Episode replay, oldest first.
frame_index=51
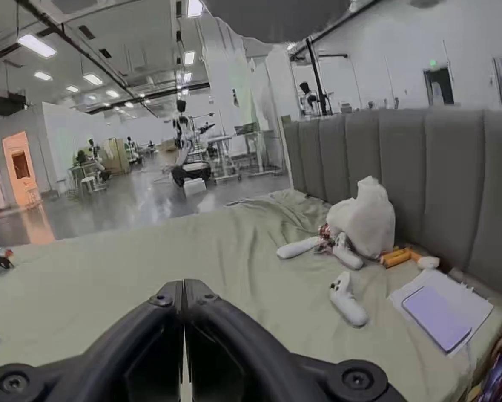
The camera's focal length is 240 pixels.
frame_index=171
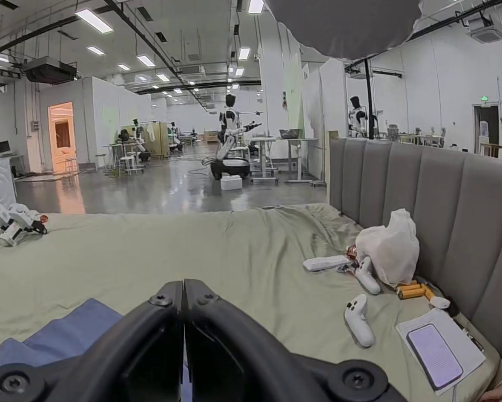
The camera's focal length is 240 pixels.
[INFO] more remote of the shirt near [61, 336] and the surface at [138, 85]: the surface at [138, 85]
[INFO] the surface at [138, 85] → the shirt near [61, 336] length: 7.75 m
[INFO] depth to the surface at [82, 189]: 3.82 m
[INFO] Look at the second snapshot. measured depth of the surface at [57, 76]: 4.74 m
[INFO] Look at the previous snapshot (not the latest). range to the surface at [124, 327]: 0.06 m
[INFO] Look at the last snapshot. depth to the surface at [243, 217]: 1.16 m
